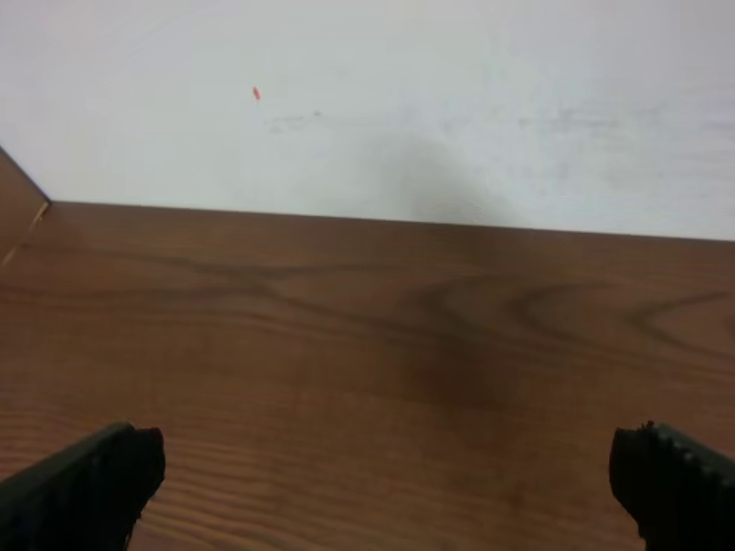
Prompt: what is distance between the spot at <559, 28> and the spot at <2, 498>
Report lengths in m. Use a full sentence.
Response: The actual distance between the spot at <559, 28> and the spot at <2, 498> is close to 0.411 meters.

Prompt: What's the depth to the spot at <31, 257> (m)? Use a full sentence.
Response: Looking through the camera, the spot at <31, 257> is about 0.624 meters away.

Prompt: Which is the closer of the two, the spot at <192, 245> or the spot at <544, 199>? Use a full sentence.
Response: Between the spot at <192, 245> and the spot at <544, 199>, the one more in the foreground is the spot at <544, 199>.

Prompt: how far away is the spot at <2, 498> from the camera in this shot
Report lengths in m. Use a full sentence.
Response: Relative to the camera, the spot at <2, 498> sits at a depth of 0.063 meters.

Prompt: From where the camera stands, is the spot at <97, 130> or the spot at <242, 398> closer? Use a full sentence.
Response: The spot at <97, 130> and the spot at <242, 398> differ in depth, and the closer of them is the spot at <242, 398>.

